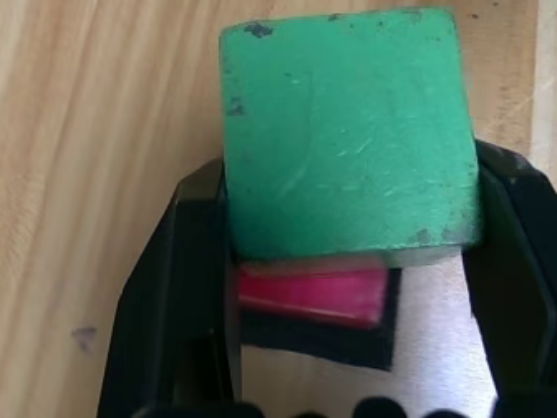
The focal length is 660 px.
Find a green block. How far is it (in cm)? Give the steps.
Location: (350, 160)
Endpoints: (225, 152), (471, 131)
Span in the image = sqrt((471 - 225)^2 + (152 - 131)^2) = 247 px
Physical span ≈ 4.1 cm
Distance from the camera = focal length * physical span / span in the image = 660 * 4.1 / 247 = 11.0 cm
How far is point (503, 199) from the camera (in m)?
0.099
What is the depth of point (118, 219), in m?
0.189
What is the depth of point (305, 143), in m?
0.111
